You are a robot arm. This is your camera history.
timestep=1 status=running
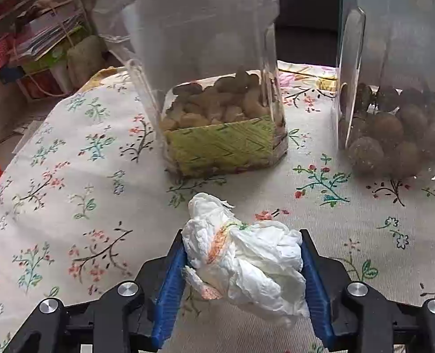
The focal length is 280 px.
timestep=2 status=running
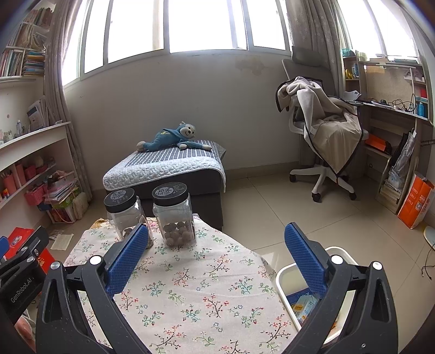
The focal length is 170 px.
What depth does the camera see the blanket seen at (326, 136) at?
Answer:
Approximately 76.8 centimeters
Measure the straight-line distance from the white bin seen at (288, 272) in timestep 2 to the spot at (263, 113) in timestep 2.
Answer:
Approximately 119.0 centimeters
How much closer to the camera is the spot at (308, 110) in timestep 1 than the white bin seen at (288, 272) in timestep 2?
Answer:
11.1 centimeters
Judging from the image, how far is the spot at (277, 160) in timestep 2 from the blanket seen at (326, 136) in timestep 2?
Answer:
Approximately 66.4 centimeters
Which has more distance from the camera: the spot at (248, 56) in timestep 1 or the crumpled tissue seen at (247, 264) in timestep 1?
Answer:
The spot at (248, 56) in timestep 1
